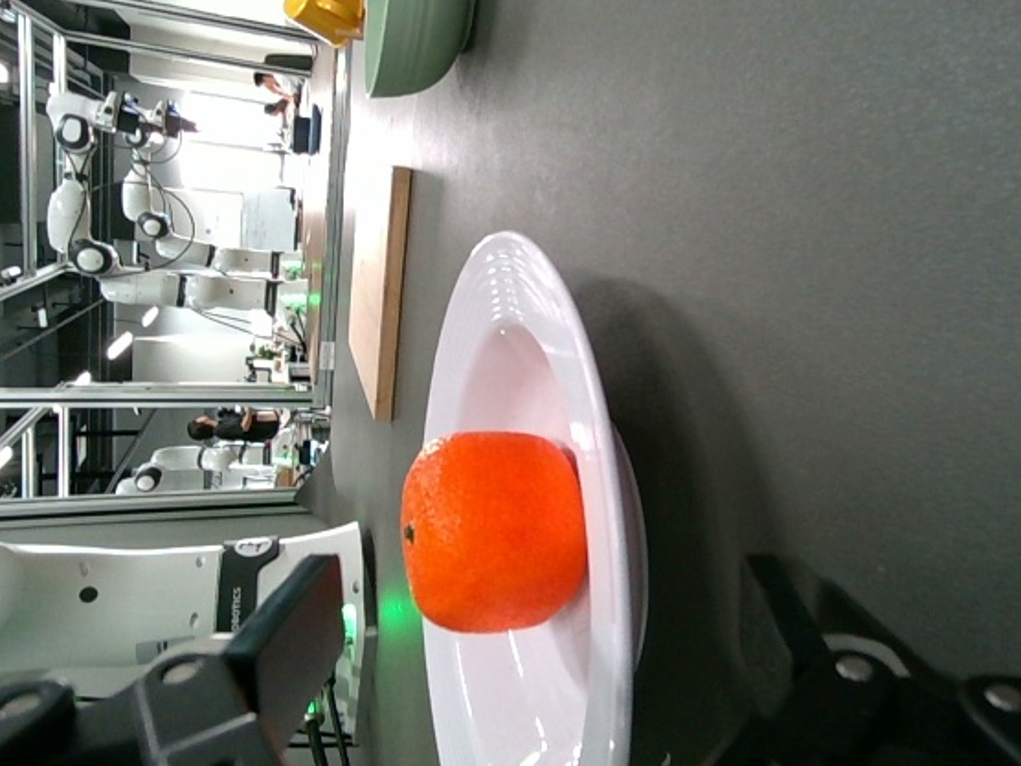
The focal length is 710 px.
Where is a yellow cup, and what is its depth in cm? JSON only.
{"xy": [327, 8], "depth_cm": 84.2}
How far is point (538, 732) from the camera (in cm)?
24.4
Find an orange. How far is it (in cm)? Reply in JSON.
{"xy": [491, 513], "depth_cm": 22.1}
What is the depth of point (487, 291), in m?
0.27
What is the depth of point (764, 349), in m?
0.17
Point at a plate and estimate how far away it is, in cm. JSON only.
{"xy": [537, 697], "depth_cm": 25.6}
